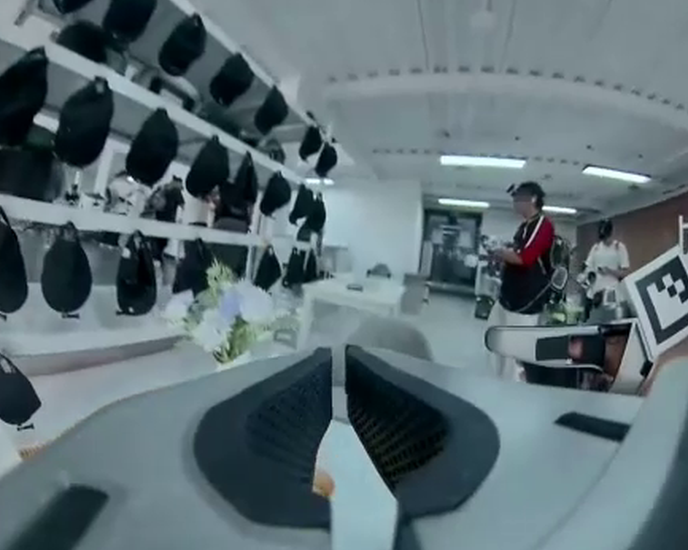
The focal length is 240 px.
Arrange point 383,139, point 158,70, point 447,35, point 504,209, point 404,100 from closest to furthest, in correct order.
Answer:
point 158,70 → point 447,35 → point 404,100 → point 383,139 → point 504,209

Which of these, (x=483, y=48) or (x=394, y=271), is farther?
(x=394, y=271)

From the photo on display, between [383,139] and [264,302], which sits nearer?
[264,302]

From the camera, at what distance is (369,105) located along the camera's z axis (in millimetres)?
2580

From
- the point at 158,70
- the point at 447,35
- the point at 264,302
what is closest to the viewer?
the point at 264,302

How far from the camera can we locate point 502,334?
21.4cm

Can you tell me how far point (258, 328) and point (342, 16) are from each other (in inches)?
92.40

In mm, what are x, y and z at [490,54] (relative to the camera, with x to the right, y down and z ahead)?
(1366, -1876, 1410)

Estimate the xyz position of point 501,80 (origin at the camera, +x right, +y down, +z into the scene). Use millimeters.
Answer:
(1560, -1770, 1606)

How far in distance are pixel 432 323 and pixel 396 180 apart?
299.8cm

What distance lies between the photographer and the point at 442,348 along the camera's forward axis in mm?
2919

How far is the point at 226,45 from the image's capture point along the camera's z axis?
66.3 centimetres

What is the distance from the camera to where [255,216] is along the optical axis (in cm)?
195.0

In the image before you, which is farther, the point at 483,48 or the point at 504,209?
the point at 504,209

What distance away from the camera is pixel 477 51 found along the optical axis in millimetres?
1393

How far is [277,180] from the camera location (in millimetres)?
1171

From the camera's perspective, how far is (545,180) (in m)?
3.737

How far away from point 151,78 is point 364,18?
176.5 cm

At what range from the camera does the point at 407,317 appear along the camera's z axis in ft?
13.702

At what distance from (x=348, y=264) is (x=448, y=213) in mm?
2539

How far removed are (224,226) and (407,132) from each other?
9.797 ft

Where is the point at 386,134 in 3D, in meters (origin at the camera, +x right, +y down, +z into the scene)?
(0.700, -2.160, 3.297)

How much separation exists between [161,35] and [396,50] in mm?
1990
